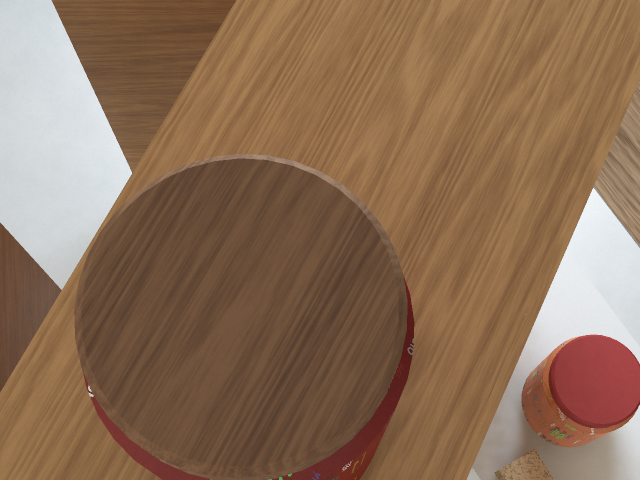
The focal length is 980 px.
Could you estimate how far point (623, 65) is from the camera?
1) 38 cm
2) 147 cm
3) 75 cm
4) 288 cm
1)
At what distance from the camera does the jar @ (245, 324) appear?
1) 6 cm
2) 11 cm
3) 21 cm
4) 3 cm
3)
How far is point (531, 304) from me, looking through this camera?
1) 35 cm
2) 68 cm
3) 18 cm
1)
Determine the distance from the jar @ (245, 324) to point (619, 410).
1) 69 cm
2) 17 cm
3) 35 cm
1)
